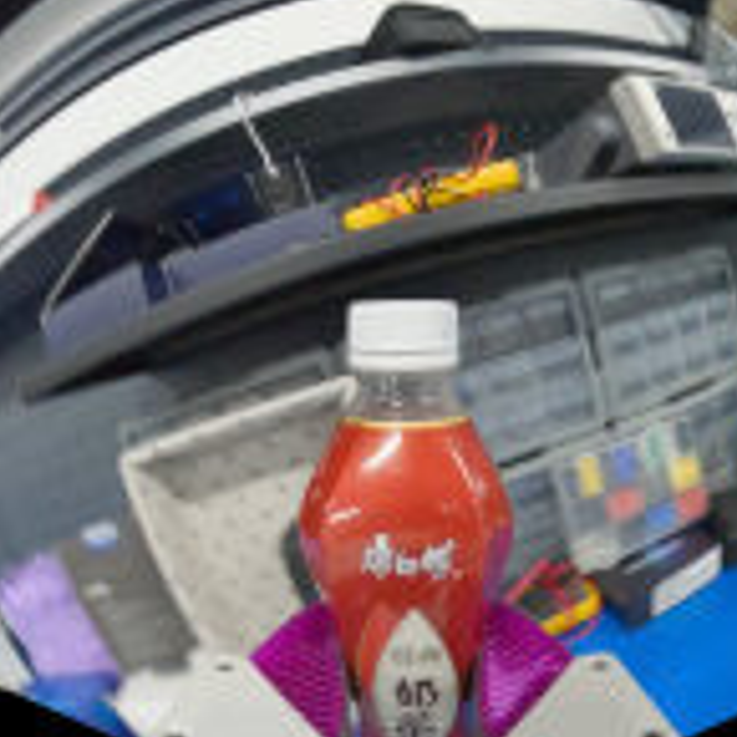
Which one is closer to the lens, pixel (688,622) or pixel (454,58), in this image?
pixel (688,622)

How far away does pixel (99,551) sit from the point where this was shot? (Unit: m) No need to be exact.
0.42 m

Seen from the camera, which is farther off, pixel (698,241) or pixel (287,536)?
pixel (698,241)

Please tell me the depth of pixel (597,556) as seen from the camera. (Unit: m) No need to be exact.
0.43 m

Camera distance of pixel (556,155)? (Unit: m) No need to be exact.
0.47 m

